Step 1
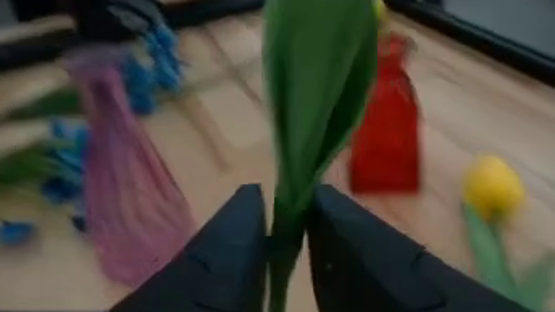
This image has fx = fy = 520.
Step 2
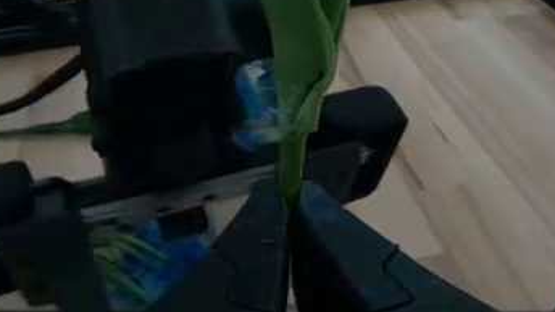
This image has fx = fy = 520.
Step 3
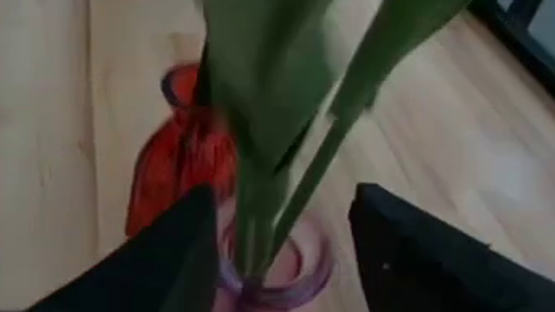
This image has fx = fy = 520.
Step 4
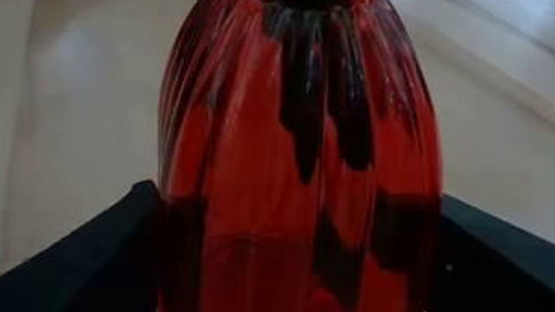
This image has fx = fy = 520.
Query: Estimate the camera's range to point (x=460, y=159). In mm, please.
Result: 194 mm
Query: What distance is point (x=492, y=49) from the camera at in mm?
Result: 280 mm
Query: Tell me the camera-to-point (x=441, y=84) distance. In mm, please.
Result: 242 mm
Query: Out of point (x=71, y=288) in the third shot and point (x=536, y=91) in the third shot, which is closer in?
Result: point (x=71, y=288) in the third shot
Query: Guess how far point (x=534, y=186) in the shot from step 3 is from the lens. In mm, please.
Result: 385 mm
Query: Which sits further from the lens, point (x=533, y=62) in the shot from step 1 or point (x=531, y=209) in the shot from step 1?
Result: point (x=533, y=62) in the shot from step 1
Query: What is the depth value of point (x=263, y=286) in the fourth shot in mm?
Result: 86 mm
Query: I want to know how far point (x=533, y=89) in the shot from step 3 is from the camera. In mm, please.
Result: 470 mm
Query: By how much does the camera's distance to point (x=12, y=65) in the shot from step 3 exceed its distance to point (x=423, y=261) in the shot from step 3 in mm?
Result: 289 mm
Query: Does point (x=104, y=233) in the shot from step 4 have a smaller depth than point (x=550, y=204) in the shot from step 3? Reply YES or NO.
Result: YES
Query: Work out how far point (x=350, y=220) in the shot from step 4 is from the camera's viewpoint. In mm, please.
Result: 84 mm
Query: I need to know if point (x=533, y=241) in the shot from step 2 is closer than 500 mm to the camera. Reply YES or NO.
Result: YES
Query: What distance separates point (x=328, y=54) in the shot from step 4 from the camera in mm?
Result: 79 mm
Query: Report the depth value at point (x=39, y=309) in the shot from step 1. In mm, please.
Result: 319 mm
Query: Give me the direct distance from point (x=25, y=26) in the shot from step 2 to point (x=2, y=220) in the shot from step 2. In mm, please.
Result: 391 mm
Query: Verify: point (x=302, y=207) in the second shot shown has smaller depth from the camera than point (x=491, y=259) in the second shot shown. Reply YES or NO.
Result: YES
